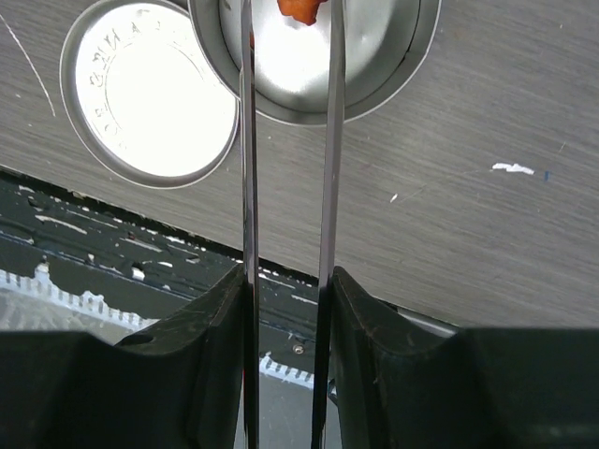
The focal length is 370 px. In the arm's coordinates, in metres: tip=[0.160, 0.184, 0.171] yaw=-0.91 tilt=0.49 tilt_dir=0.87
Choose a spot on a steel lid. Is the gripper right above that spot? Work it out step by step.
Steel lid: at (148, 107)
Going straight down, the gripper lands at: (314, 173)
Gap right in the picture ≈ -0.131 m
Gap up in the picture ≈ 0.051 m
Picture right, in the arm's axes = (cos(yaw), sin(yaw)) = (cos(-0.91), sin(-0.91)) = (0.614, -0.790)
Picture up, in the arm's axes = (-sin(yaw), cos(yaw)) = (0.790, 0.614)
Move = gap right · picture right + gap up · picture up = -0.131 · (0.614, -0.790) + 0.051 · (0.790, 0.614) = (-0.040, 0.135) m
New position = tip + move = (0.160, 0.184) + (-0.040, 0.135) = (0.120, 0.319) m
Distance to move = √((-0.040)² + 0.135²) = 0.141 m
Lined up (within 0.02 m)? 0.141 ≥ 0.02, so no
